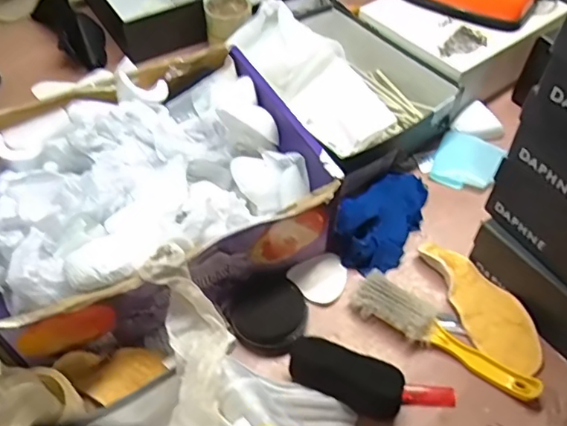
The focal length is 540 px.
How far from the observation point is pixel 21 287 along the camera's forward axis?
1.703 ft

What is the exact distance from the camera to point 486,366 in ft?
2.049

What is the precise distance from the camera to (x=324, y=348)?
61.2cm

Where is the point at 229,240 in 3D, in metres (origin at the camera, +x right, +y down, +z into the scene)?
(-0.058, 0.030, 0.578)

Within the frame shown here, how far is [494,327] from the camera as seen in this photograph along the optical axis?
0.643 m

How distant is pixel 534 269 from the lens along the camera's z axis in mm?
618

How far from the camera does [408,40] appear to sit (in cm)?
84.6

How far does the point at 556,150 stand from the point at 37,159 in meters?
0.596

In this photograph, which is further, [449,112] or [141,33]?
[141,33]

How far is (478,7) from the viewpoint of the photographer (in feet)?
2.817

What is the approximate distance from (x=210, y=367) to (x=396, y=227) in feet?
1.084

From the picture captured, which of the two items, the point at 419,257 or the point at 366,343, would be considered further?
the point at 419,257

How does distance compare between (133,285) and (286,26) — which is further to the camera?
(286,26)

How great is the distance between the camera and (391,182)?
759mm

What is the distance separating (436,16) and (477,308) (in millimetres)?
479

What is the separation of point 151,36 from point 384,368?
68.4 cm

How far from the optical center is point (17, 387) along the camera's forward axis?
493 mm

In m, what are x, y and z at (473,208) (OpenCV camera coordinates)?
(0.270, -0.007, 0.764)

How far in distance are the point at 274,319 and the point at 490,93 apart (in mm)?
665

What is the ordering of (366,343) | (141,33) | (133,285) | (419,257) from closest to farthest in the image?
(133,285), (366,343), (419,257), (141,33)

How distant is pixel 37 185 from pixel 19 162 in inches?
2.45

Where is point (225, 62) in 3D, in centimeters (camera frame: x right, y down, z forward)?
(-8.3, -21.6, 77.1)

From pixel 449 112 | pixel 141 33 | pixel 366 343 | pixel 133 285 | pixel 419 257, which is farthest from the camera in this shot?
pixel 141 33
